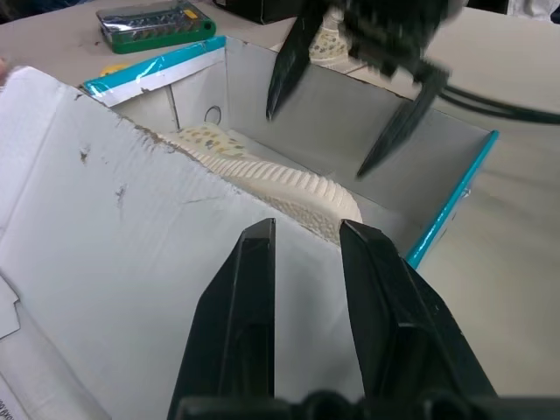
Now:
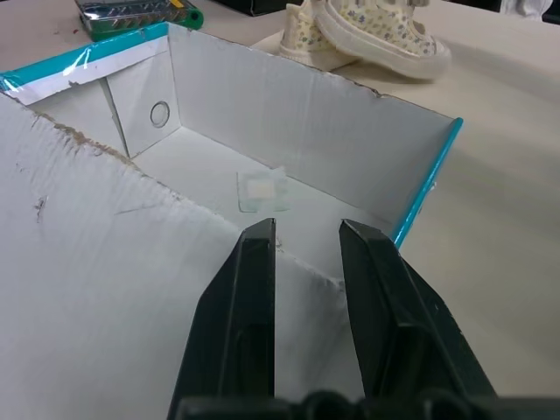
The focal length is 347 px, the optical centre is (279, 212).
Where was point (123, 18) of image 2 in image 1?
[142, 30]
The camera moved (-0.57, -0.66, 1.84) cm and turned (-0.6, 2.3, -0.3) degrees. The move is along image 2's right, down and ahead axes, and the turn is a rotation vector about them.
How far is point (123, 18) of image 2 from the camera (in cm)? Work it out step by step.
Same point in image 1: (142, 30)
Lens distortion: small
With the camera's turn undone = (142, 30) rotated by (0.6, -2.3, 0.3) degrees = (126, 21)
Shift in x = 126 - 123 = 3 px, too small to triangulate
Depth ≈ 42.3 cm
